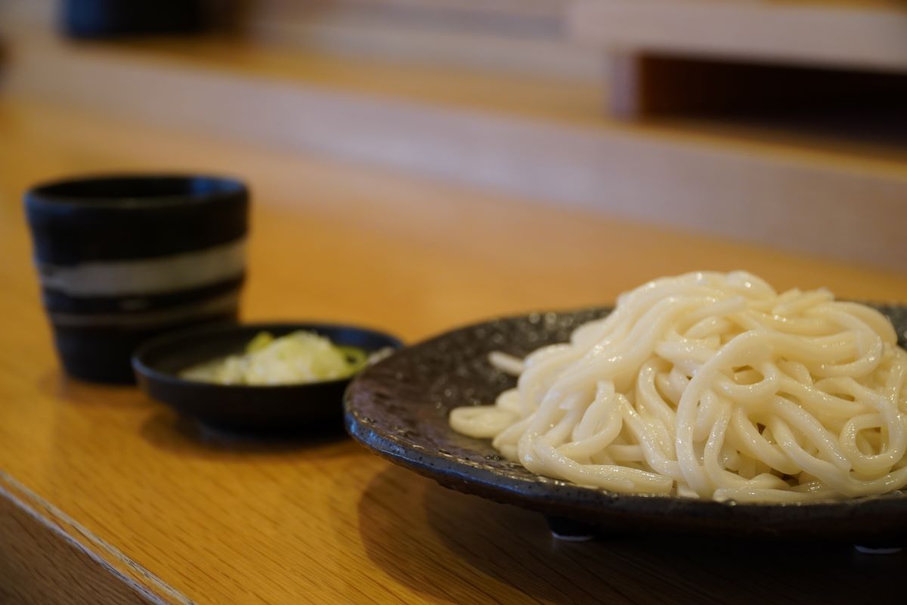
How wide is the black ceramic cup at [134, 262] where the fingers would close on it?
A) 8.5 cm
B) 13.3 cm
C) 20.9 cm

A

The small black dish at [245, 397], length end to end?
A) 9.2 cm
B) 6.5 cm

A

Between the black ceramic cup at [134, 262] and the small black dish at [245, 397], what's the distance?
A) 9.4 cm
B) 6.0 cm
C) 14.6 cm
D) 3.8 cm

A

